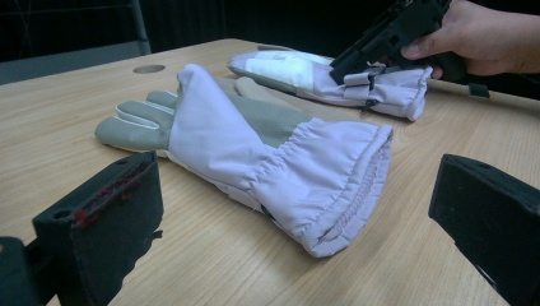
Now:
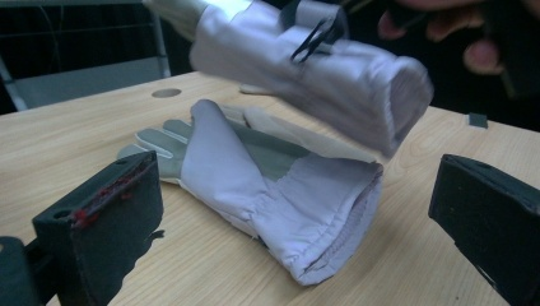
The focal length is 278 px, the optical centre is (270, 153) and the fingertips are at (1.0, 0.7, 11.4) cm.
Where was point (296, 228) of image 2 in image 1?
[305, 194]
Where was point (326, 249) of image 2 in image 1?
[340, 216]
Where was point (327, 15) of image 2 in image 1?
out of view
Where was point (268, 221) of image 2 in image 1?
[272, 188]
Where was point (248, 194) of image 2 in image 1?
[248, 161]
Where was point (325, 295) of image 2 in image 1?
[340, 268]
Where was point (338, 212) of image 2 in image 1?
[352, 174]
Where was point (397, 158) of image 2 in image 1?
[402, 127]
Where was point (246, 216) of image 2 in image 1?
[246, 184]
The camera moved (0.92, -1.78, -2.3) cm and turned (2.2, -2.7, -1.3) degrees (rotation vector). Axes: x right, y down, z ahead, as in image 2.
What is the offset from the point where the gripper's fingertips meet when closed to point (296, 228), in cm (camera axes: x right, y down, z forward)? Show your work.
Match in image 1: (305, 194)
Lens distortion: small
With the camera's turn undone = (305, 194) rotated by (-2.2, 2.7, 1.3) degrees = (318, 206)
Parallax in x = 318 - 296 = 22 px
Pixels from centre = 318 - 270 = 48 px
Depth = (focal length * move right - pixels from centre * move ahead) / parallax = (278 * 0.92 - 48 * (-2.3)) / 22 = (255.76 - (-110.4)) / 22 = 366.16 / 22 = 16.6 cm
Right of the camera = (x - centre x) * depth / focal length = (296 - 270) * 16.6 / 278 = 1.6 cm
Down from the camera = (y - centre y) * depth / focal length = (228 - 153) * 16.6 / 278 = 4.5 cm
Offset = (right, down, depth) - fingertips = (1.6, 4.5, 16.6) - (1.0, 0.7, 11.4) = (0.6, 3.8, 5.2) cm
Between the fingers? no
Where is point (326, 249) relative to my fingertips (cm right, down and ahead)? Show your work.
Match in image 1: (340, 216)
Lens distortion: small
With the camera's turn undone = (340, 216) rotated by (-2.2, 2.7, 1.3) degrees = (353, 230)
Parallax in x = 353 - 326 = 27 px
Pixels from centre = 353 - 270 = 83 px
Depth = (focal length * move right - pixels from centre * move ahead) / parallax = (278 * 0.92 - 83 * (-2.3)) / 27 = (255.76 - (-190.9)) / 27 = 446.66 / 27 = 16.5 cm
Right of the camera = (x - centre x) * depth / focal length = (326 - 270) * 16.5 / 278 = 3.3 cm
Down from the camera = (y - centre y) * depth / focal length = (249 - 153) * 16.5 / 278 = 5.7 cm
Offset = (right, down, depth) - fingertips = (3.3, 5.7, 16.5) - (1.0, 0.7, 11.4) = (2.3, 5.0, 5.1) cm
Between the fingers? no
